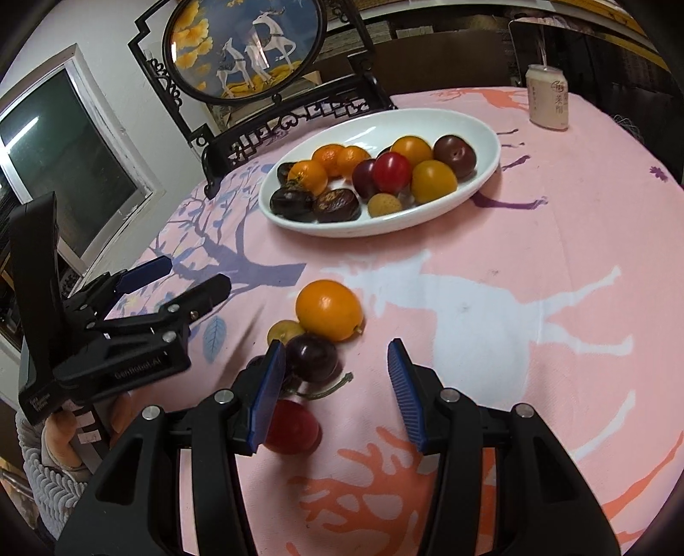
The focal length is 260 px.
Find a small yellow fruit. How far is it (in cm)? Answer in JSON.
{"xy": [285, 330], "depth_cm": 15.2}
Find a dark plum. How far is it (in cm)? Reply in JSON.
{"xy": [312, 357], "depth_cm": 13.4}
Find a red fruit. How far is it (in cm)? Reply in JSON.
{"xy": [293, 427], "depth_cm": 10.9}
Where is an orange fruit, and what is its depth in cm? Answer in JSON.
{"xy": [328, 309], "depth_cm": 14.6}
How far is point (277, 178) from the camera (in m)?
0.291
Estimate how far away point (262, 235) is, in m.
0.267
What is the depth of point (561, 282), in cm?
11.9
